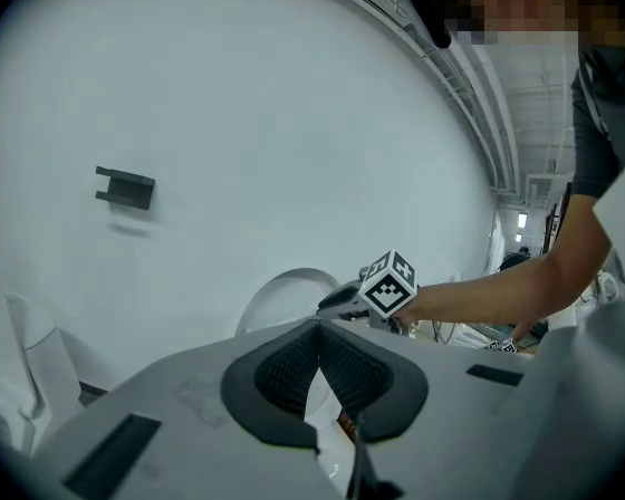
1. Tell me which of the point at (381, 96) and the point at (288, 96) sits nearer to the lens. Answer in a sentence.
Pretty sure it's the point at (288, 96).
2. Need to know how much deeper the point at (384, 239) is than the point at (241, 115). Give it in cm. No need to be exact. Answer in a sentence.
It's 39 centimeters farther away.
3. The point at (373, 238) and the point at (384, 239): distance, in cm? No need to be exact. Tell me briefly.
Looks like 8 centimeters.
